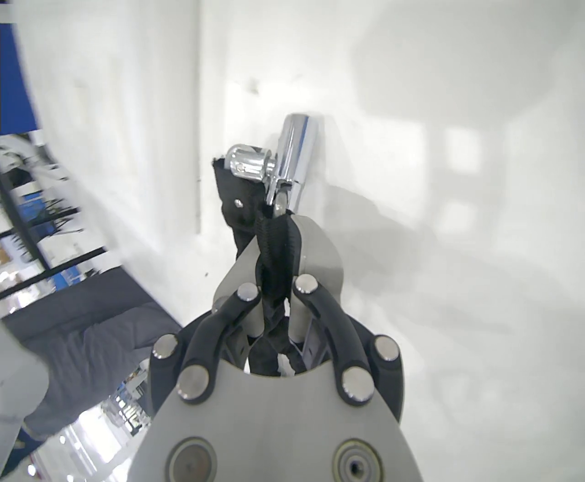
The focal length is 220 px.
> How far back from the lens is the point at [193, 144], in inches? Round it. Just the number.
7
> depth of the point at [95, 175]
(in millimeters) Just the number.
245
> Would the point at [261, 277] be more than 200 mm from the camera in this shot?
No
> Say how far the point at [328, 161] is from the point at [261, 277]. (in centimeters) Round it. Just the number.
7
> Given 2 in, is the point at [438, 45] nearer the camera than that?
No
